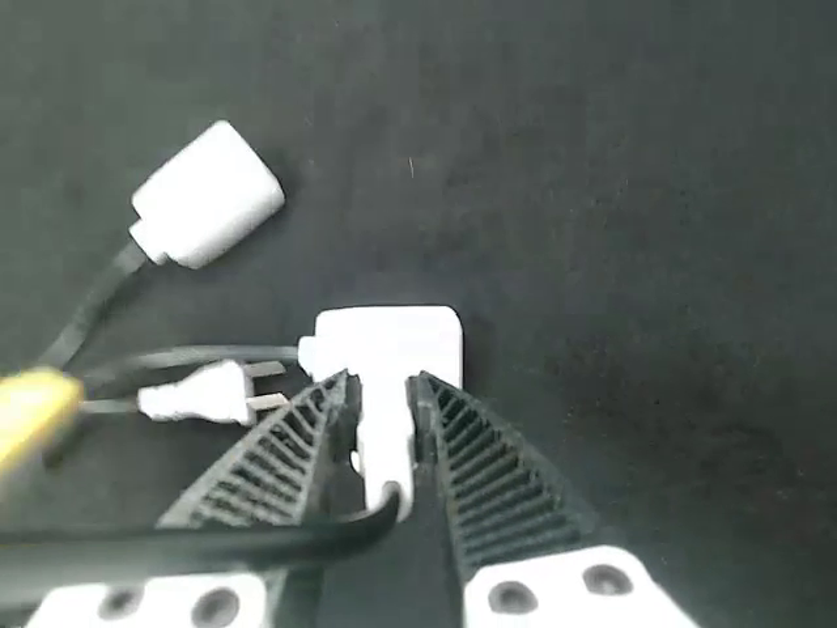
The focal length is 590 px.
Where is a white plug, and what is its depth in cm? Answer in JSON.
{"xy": [213, 192], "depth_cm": 22.3}
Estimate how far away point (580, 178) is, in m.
0.222
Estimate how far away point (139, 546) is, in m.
0.076
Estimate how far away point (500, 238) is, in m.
0.222
